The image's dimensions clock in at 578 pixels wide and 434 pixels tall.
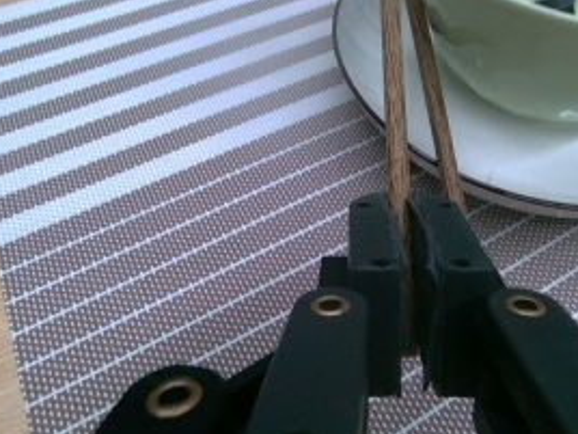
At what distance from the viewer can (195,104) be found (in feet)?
0.782

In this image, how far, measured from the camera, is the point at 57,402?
0.484 feet

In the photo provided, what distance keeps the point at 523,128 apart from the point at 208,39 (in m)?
0.182

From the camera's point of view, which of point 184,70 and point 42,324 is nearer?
point 42,324

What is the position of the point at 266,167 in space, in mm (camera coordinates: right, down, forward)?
(-10, -23, 219)

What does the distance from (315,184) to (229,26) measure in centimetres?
13.3

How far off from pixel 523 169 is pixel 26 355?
0.206 m

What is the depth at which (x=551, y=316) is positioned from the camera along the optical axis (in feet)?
0.213

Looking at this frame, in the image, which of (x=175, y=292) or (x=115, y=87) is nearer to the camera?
(x=175, y=292)

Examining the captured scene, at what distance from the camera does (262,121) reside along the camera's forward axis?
0.238 meters

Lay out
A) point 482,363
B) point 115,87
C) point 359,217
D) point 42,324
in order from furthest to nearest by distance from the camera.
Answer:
point 115,87 > point 42,324 > point 359,217 > point 482,363

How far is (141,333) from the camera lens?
0.164m

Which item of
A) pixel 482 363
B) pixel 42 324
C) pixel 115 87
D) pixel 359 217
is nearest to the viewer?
pixel 482 363

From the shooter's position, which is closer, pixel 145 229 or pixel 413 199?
pixel 413 199

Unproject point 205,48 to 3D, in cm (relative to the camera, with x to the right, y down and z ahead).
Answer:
(-4.6, -9.5, 27.0)

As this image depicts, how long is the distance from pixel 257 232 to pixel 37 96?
0.120 metres

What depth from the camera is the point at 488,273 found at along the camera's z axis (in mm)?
75

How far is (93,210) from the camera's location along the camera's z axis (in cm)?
19.2

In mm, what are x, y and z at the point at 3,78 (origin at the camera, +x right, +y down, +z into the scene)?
(-128, -63, 229)

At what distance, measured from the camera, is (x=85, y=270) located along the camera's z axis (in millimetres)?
175

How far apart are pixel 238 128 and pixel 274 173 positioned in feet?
0.108

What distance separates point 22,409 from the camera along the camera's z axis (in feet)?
0.477

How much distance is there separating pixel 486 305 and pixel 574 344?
0.57 inches
